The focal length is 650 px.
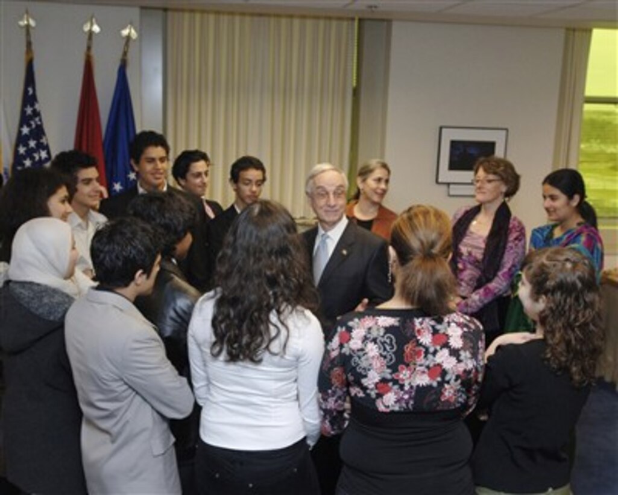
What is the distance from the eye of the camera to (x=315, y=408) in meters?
1.88

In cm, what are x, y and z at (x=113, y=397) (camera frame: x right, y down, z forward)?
(-55, 42, 183)

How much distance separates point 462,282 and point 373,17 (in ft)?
9.48

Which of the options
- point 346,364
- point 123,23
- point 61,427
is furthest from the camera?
point 123,23

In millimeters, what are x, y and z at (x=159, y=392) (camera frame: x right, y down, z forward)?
(-419, 406, 1827)

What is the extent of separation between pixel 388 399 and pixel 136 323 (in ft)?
2.34

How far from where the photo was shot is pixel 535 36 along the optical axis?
5.80 metres

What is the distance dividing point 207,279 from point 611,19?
3.90 m

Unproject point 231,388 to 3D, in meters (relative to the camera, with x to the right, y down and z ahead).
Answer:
(-0.22, 0.39, 1.81)

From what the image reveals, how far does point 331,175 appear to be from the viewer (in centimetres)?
297

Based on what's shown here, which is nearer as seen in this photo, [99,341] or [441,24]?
[99,341]

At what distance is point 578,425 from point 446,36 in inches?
132

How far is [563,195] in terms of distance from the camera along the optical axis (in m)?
3.39

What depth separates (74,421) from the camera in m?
2.12

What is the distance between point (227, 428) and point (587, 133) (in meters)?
5.86

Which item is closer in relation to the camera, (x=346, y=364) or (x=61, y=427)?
(x=346, y=364)

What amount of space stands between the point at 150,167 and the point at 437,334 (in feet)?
8.25

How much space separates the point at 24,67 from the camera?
16.7 feet

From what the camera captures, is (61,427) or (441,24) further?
(441,24)

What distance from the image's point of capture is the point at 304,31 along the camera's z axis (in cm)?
569

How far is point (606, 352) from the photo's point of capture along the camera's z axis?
4.96 m

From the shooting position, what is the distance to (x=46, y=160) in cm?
506

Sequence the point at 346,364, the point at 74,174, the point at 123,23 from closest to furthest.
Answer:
the point at 346,364, the point at 74,174, the point at 123,23
